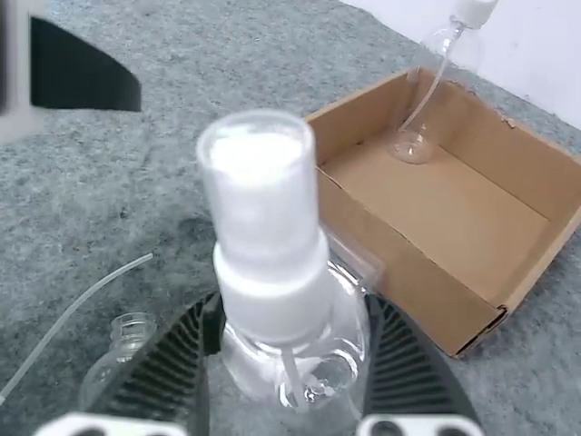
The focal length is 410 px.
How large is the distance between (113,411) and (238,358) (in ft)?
0.135

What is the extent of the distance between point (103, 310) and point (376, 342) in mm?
156

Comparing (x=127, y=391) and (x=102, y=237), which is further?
(x=102, y=237)

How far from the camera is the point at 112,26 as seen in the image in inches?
14.36

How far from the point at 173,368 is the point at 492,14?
0.449 m

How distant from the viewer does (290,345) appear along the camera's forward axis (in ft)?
0.368

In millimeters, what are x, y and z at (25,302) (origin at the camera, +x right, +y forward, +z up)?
(-135, 202, -41)

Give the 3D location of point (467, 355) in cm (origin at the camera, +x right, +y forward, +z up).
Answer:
(9.2, 22.5, -7.5)

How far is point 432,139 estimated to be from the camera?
12.91 inches

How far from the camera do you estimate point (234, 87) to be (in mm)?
330

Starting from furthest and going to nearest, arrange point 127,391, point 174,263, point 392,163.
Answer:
point 392,163 → point 174,263 → point 127,391

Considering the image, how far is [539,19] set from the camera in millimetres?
382

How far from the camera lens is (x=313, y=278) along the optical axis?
0.101 m

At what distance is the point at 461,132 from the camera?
0.324 m

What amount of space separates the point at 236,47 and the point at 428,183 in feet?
0.693

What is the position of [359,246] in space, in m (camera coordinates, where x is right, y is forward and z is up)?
(0.035, 0.238, -0.016)

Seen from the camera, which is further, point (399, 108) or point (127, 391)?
point (399, 108)

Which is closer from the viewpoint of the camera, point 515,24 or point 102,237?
point 102,237

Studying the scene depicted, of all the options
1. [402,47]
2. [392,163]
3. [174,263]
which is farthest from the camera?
[402,47]

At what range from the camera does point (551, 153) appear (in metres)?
0.292

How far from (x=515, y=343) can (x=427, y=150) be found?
0.502 ft

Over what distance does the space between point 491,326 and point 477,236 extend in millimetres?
92

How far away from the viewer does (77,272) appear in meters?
0.215
